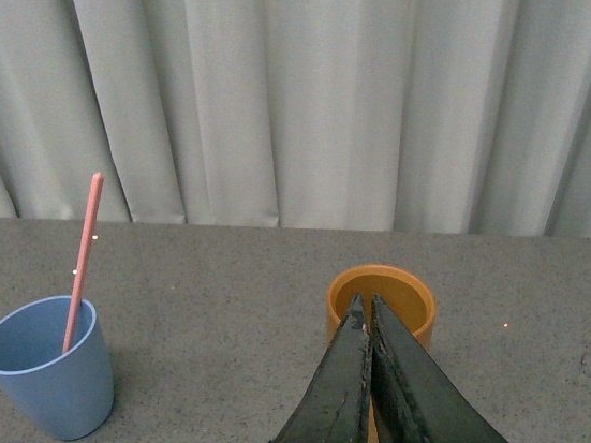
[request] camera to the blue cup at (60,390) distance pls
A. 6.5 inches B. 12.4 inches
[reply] B. 12.4 inches
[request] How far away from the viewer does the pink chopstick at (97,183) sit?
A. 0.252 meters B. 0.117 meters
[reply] A. 0.252 meters
